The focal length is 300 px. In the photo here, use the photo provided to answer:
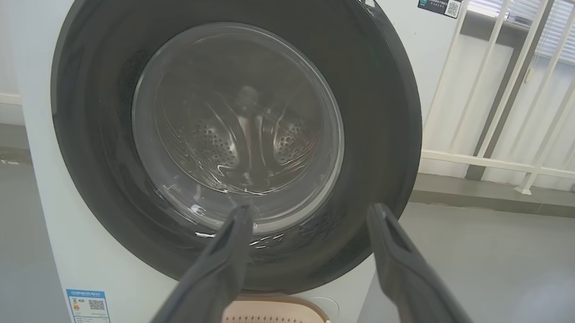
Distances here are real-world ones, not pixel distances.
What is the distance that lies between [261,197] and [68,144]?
11.70 inches

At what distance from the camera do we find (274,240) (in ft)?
1.641

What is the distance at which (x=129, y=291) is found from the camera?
564mm

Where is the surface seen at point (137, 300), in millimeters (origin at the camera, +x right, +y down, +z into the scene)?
(-291, 272, 573)

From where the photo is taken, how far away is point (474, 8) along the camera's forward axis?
4.456ft

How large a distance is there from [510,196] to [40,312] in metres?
2.072

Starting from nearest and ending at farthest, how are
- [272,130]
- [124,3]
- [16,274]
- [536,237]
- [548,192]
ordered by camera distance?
[124,3] → [272,130] → [16,274] → [536,237] → [548,192]

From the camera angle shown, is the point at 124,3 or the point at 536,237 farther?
the point at 536,237

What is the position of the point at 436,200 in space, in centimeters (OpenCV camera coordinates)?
(79.4, 20.9, 149.7)

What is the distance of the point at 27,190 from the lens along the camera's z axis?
3.606ft

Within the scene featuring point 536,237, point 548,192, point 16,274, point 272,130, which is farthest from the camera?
point 548,192

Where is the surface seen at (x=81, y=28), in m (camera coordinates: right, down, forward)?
(-0.249, -0.161, 0.385)

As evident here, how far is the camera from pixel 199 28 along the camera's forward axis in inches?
16.50

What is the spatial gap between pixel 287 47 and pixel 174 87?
7.32 inches

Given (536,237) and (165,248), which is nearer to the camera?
(165,248)

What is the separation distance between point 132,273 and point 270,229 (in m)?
0.274

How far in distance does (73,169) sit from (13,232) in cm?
70.0

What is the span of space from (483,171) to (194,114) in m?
1.891

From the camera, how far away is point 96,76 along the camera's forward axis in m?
0.409

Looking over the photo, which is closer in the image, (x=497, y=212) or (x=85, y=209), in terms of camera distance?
(x=85, y=209)

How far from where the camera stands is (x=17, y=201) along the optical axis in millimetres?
1032

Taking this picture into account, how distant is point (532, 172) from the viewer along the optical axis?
1.654 meters

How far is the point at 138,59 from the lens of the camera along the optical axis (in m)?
0.424
